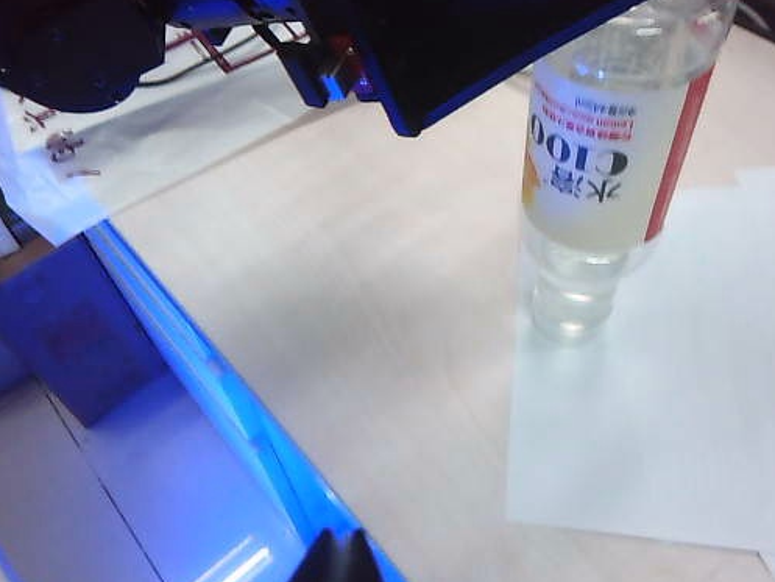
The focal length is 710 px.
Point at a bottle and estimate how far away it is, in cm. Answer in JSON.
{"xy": [618, 94], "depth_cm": 24.0}
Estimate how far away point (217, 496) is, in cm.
119.0
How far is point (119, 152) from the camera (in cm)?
48.1
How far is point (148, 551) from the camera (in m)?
1.142
